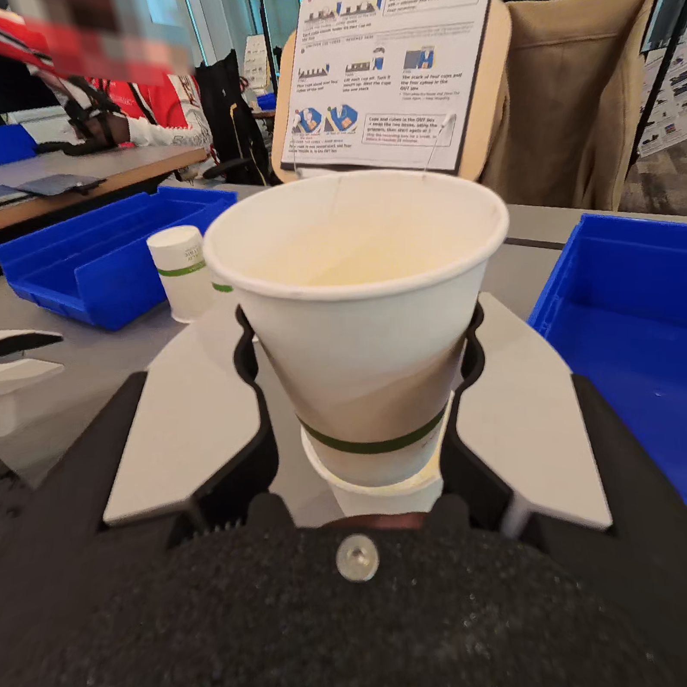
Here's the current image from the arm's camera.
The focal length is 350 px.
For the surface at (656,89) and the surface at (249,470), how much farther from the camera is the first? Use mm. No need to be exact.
1005 mm
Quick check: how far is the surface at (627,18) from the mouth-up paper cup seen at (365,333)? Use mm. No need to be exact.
1565 mm
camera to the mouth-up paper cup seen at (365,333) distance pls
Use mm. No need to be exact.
86 mm
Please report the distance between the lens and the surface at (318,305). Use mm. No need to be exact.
80 mm
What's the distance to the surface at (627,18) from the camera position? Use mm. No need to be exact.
938 mm
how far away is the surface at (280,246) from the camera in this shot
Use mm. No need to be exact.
134 mm
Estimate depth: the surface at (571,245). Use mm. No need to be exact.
324 mm
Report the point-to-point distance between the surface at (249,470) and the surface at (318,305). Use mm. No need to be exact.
37 mm
